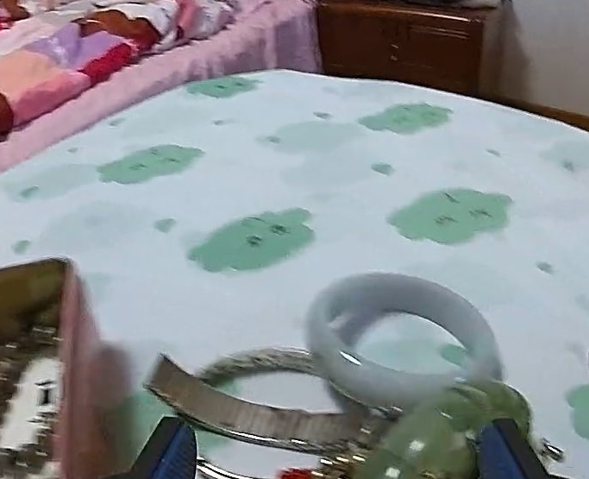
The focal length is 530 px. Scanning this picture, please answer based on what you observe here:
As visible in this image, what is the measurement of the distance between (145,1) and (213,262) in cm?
121.4

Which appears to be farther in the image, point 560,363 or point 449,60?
point 449,60

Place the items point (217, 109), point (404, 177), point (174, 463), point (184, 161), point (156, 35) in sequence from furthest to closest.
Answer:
1. point (156, 35)
2. point (217, 109)
3. point (184, 161)
4. point (404, 177)
5. point (174, 463)

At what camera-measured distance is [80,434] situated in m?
0.14

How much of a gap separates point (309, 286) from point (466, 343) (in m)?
0.08

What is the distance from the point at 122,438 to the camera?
0.18 metres

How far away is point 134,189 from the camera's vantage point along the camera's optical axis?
0.32 meters

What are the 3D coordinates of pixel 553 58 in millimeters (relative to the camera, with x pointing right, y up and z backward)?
(873, 645, -1603)

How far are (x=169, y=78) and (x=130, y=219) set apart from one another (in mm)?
889

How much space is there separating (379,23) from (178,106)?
1.23m

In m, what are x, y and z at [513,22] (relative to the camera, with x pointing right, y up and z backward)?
(0.730, 0.762, -1.605)

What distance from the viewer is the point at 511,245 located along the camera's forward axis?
249 mm

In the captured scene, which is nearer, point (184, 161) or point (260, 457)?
point (260, 457)

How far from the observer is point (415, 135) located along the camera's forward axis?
34.7cm

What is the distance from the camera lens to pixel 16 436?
0.572 feet

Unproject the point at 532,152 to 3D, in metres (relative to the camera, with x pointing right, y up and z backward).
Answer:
(0.154, 0.059, -0.319)

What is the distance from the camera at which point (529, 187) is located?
0.945 feet

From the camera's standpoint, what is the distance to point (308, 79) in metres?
0.45

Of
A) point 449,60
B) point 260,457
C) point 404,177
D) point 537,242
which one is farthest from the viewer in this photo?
point 449,60

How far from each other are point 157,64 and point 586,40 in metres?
1.36

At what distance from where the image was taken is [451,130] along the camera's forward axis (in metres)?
0.35

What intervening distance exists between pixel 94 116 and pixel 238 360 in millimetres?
869

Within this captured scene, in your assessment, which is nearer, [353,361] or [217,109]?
[353,361]
